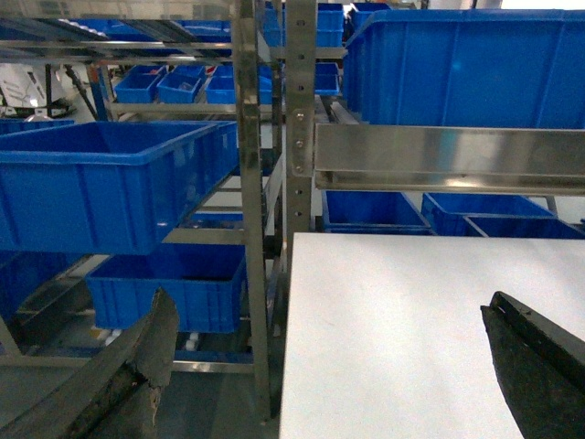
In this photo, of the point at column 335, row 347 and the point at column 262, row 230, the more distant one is the point at column 262, row 230.
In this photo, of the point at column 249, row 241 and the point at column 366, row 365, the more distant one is the point at column 249, row 241.
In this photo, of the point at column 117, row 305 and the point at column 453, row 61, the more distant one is the point at column 117, row 305.
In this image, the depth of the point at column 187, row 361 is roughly 103.0 cm.
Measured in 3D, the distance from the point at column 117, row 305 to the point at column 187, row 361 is 26.8 cm.
